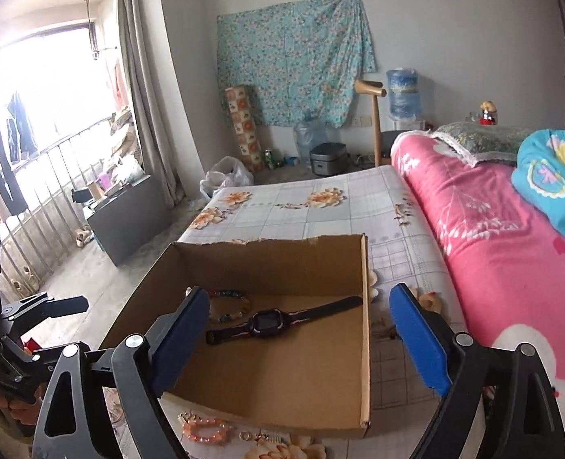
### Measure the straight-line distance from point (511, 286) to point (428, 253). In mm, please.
146 millimeters

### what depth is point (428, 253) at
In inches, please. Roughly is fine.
13 inches

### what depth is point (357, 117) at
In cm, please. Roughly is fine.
184 centimeters

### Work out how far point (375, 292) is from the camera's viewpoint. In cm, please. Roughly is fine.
32 centimeters

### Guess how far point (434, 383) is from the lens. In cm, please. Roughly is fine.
6 centimeters

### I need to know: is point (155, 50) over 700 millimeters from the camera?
Yes

